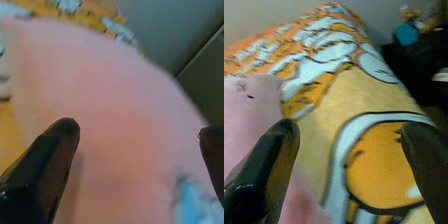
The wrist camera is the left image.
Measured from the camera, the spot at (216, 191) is 8.5 centimeters away.
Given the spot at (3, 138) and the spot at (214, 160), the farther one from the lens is the spot at (3, 138).
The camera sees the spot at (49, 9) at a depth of 50.3 centimeters.
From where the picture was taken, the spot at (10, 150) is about 19.9 centimeters away.
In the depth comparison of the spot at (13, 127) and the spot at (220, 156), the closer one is the spot at (220, 156).
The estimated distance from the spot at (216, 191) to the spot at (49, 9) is 56.3 centimeters.
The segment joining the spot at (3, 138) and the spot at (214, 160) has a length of 20.0 centimeters.
